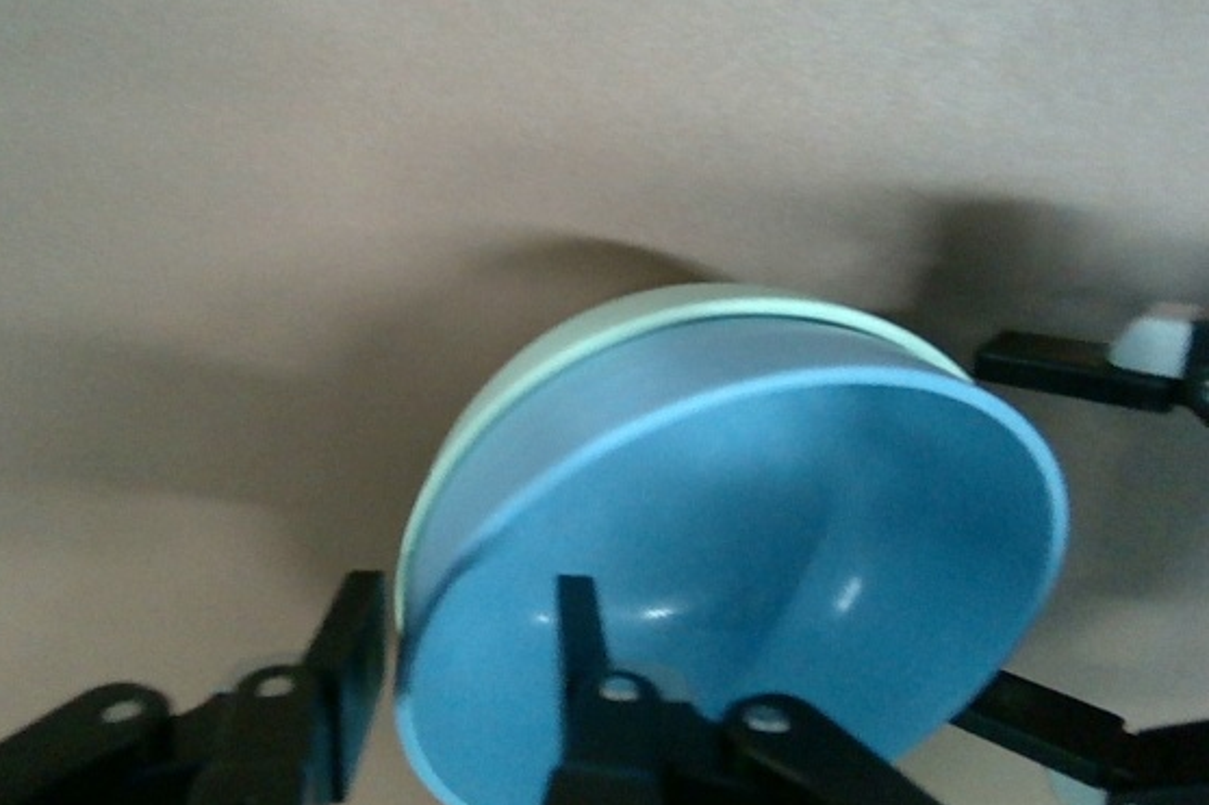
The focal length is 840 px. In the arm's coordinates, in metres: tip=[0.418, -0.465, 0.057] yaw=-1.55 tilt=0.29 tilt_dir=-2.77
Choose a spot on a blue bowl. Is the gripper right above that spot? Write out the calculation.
Blue bowl: at (802, 510)
Where the gripper would land: (464, 595)
Gap right in the picture: about 0.087 m
Gap up in the picture: about -0.003 m
Picture right, in the arm's axes = (cos(yaw), sin(yaw)) = (cos(-1.55), sin(-1.55)) = (0.021, -1.000)
Picture up, in the arm's axes = (-sin(yaw), cos(yaw)) = (1.000, 0.021)
Move = gap right * picture right + gap up * picture up = 0.087 * (0.021, -1.000) + (-0.003) * (1.000, 0.021) = (-0.001, -0.087) m
Goal = tip + move = (0.418, -0.465) + (-0.001, -0.087) = (0.417, -0.552) m
Length of the move = sqrt((-0.001)^2 + (-0.087)^2) = 0.087 m
Lined up (within 0.02 m)? 0.087 >= 0.02, so no
